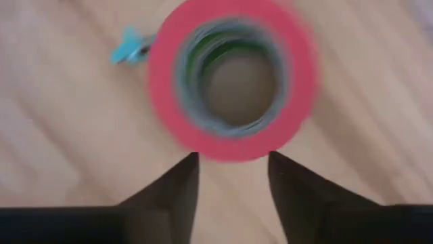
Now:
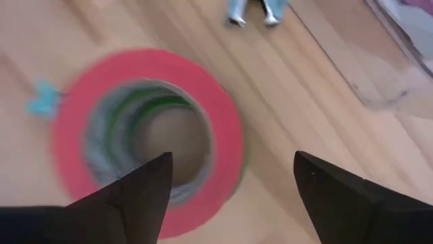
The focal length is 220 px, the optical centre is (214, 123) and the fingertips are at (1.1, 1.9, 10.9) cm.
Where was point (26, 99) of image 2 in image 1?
[108, 51]
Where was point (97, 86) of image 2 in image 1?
[184, 27]
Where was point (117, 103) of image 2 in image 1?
[198, 44]
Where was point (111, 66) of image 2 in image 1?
[196, 7]
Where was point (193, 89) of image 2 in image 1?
[271, 26]
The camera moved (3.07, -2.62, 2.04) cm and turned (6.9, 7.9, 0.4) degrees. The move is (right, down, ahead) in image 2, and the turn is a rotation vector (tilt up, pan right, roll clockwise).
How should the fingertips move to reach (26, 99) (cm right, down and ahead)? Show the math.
Same point in image 1: (108, 51)
Lens distortion: small
Without the rotation = (108, 51) rotated by (-6.9, -7.9, -0.4) degrees = (72, 76)
Disparity in x = 72 - 26 = 46 px
Pixels from centre = 72 - 214 = -142 px
Depth = (focal length * move right - pixels from centre * move ahead) / disparity = (220 * 3.07 - (-142) * 2.04) / 46 = (675.4 - (-289.68)) / 46 = 965.08 / 46 = 21.0 cm
Right of the camera ~ -18.3 cm
Down from the camera ~ -2.3 cm
From the fingertips = (right, down, depth) - fingertips = (-18.3, -2.3, 21.0) - (1.1, 1.9, 10.9) = (-19.4, -4.2, 10.1) cm
Between the fingers? no
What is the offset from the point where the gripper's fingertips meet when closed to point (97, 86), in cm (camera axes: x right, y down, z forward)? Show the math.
Same point in image 1: (184, 27)
Lens distortion: small
Without the rotation = (184, 27) rotated by (-6.9, -7.9, -0.4) degrees = (154, 55)
Disparity in x = 154 - 97 = 57 px
Pixels from centre = 154 - 214 = -60 px
Depth = (focal length * move right - pixels from centre * move ahead) / disparity = (220 * 3.07 - (-60) * 2.04) / 57 = (675.4 - (-122.4)) / 57 = 797.8 / 57 = 14.0 cm
Right of the camera = (x - centre x) * depth / focal length = (97 - 214) * 14.0 / 220 = -7.4 cm
Down from the camera = (y - centre y) * depth / focal length = (86 - 123) * 14.0 / 220 = -2.4 cm
From the fingertips = (right, down, depth) - fingertips = (-7.4, -2.4, 14.0) - (1.1, 1.9, 10.9) = (-8.5, -4.3, 3.1) cm
Between the fingers? no
